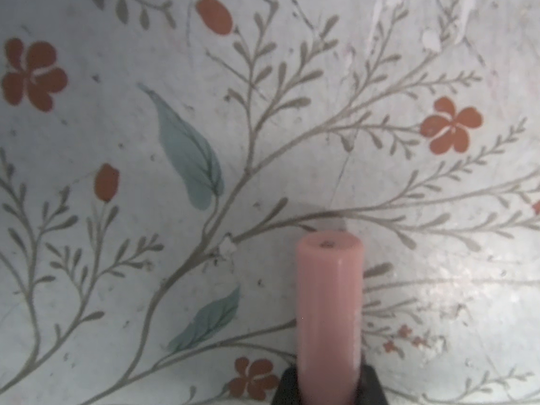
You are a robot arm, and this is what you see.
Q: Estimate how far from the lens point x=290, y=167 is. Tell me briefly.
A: Looking through the camera, point x=290, y=167 is about 8.4 cm away.
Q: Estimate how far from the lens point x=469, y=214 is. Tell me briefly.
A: Looking through the camera, point x=469, y=214 is about 7.7 cm away.
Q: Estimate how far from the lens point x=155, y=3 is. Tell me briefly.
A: Looking through the camera, point x=155, y=3 is about 8.1 cm away.
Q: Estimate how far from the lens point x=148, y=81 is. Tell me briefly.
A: Looking through the camera, point x=148, y=81 is about 8.5 cm away.
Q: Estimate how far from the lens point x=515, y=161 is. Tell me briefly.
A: Looking through the camera, point x=515, y=161 is about 7.3 cm away.
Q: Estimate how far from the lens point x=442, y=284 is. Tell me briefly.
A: Looking through the camera, point x=442, y=284 is about 8.3 cm away.
